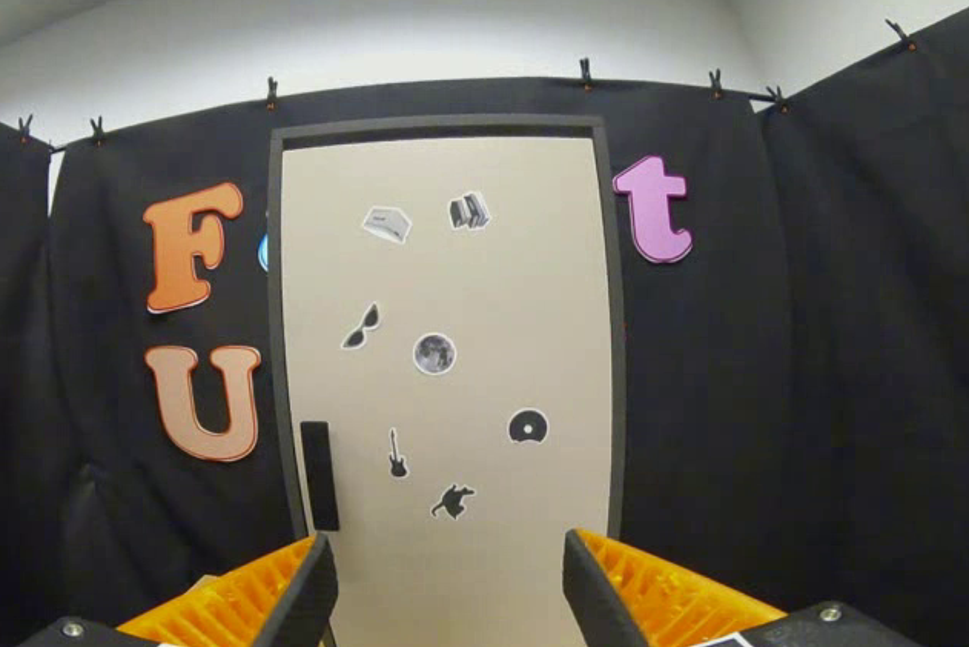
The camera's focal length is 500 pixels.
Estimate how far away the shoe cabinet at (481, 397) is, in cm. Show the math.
Real span ≈ 36.0 cm
Edges: (290, 403), (621, 393)
Apparent span = √((621 − 290)² + (403 − 393)²) = 331 px
Depth = focal length × real span / apparent span = 500 × 36.0 / 331 = 54.4 cm
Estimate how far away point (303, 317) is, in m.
0.52
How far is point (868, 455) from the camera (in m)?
0.84
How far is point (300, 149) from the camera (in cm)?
51.9
